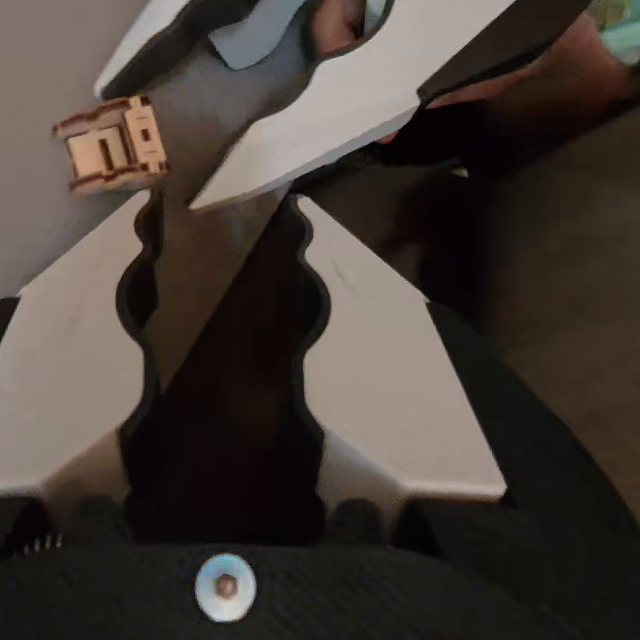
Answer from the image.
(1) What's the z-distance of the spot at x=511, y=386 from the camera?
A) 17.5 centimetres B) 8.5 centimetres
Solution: B
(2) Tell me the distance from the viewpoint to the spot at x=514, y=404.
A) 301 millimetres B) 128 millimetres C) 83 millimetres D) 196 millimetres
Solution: C
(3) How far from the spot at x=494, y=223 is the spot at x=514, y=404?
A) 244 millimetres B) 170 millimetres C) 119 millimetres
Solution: B
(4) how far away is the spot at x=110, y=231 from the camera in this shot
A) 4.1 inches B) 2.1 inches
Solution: A
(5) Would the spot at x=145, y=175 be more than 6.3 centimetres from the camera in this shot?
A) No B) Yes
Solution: B
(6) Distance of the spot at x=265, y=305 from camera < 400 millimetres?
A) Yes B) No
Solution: A
